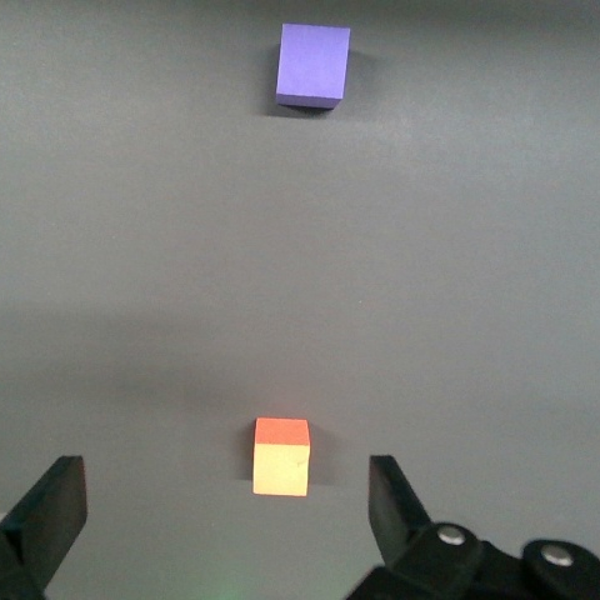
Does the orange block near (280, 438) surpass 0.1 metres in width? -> no
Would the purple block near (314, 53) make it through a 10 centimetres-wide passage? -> yes
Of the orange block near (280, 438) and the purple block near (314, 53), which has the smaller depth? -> purple block
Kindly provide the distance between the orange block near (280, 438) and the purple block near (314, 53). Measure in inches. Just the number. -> 15.3
